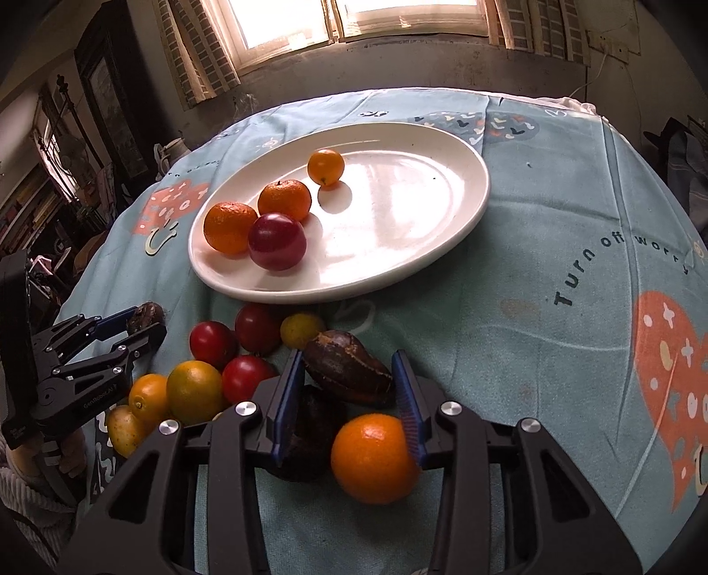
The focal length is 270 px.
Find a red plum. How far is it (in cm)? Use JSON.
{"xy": [277, 241], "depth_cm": 16.6}
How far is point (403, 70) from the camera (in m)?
0.736
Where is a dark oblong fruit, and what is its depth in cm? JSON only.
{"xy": [350, 376], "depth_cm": 10.8}
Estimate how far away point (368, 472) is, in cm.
8.3
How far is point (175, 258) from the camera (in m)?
0.244
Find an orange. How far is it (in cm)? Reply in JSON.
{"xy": [374, 458], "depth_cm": 8.4}
